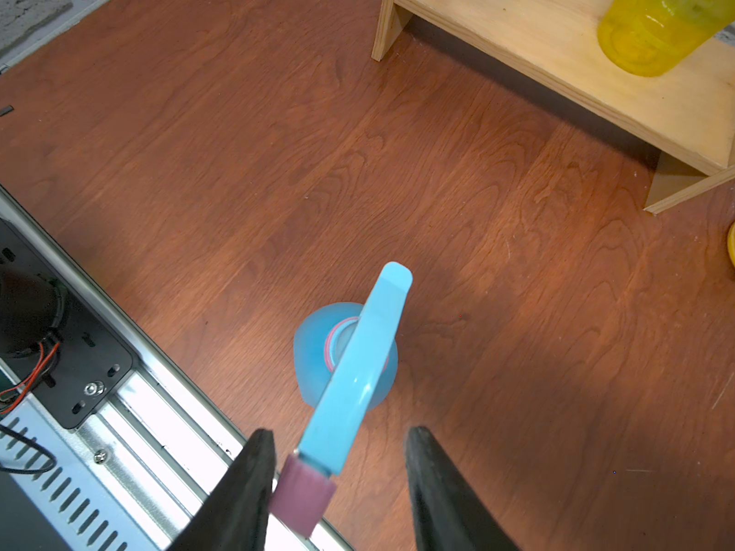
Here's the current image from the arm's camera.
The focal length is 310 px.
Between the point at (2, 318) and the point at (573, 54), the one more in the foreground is the point at (2, 318).
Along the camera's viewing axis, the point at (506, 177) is 36.6 cm out.
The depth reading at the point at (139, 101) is 32.5 cm.
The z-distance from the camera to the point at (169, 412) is 25.7 cm.
